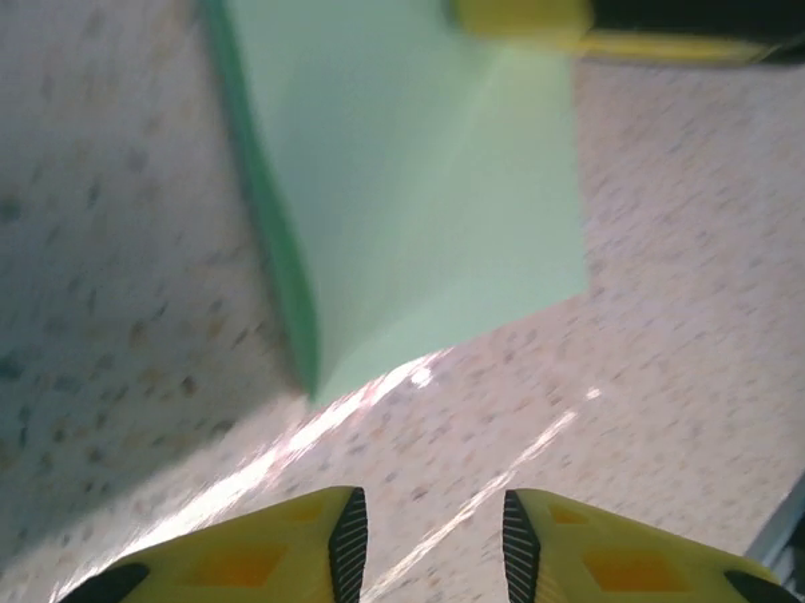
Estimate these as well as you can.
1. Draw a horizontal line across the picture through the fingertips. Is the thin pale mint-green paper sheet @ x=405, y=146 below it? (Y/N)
N.
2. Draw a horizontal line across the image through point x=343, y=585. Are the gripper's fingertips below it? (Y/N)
N.
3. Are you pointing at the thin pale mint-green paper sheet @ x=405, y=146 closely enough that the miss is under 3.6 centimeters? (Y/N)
N.
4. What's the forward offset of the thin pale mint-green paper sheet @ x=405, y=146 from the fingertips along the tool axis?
0.059 meters in the pointing direction.
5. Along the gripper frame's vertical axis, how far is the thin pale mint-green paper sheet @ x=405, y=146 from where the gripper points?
Move the gripper 0.054 meters up.
